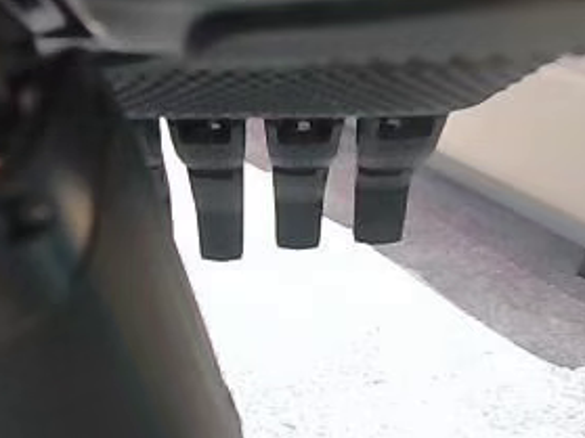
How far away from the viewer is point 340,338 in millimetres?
695

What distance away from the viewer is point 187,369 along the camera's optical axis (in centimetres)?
7.3

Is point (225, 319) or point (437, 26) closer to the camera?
point (437, 26)

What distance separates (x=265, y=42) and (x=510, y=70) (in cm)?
2.7

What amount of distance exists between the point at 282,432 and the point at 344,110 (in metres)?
0.537

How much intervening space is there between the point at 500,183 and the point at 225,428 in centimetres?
75.8

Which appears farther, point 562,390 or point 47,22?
point 562,390

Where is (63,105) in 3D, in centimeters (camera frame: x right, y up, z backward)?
(-2.1, 1.1, -6.0)

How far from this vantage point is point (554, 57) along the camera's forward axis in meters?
0.070

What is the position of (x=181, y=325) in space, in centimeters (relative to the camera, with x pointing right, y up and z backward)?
(-1.3, -1.3, -7.2)

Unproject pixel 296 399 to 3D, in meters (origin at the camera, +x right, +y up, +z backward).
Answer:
(0.006, -0.179, -0.614)

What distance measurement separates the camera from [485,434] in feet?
1.913

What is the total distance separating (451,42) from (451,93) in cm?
1.3

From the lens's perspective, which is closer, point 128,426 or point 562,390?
point 128,426

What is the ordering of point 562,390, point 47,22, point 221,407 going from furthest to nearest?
point 562,390 → point 221,407 → point 47,22

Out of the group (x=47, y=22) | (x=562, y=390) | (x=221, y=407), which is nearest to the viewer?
(x=47, y=22)

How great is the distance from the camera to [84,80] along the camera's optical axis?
6.3 centimetres

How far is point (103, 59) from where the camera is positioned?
66 mm

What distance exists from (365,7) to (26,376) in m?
0.048

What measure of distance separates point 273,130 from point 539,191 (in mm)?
687

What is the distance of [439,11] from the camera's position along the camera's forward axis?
62 mm

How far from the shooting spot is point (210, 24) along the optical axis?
0.062 m

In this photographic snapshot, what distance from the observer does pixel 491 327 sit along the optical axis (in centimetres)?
71.2
